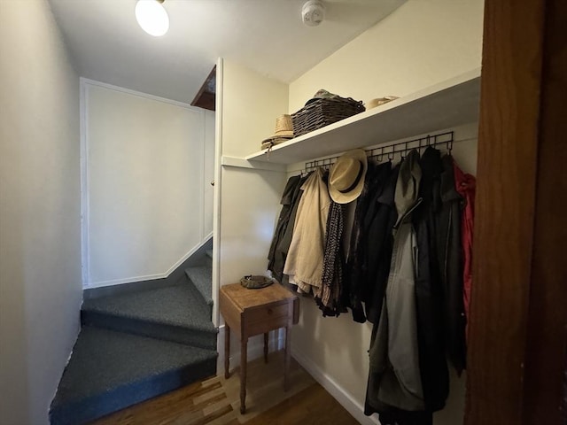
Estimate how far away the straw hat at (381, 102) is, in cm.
92.2
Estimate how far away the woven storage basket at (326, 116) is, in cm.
112.1
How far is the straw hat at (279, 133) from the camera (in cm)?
146.4
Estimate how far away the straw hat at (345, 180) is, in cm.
122.5
